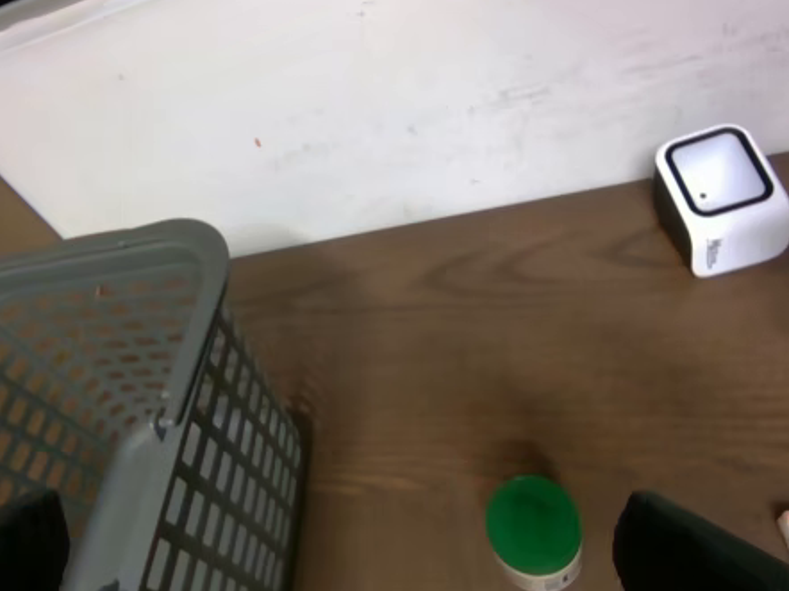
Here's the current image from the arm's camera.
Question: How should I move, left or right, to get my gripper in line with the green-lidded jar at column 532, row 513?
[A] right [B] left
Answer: [A]

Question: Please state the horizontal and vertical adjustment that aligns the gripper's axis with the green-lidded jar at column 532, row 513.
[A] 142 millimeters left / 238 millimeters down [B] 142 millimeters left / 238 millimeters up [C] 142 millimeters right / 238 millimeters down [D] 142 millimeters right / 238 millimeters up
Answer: [C]

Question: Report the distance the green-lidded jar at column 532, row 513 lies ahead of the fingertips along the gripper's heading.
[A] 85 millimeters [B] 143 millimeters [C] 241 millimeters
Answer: [C]

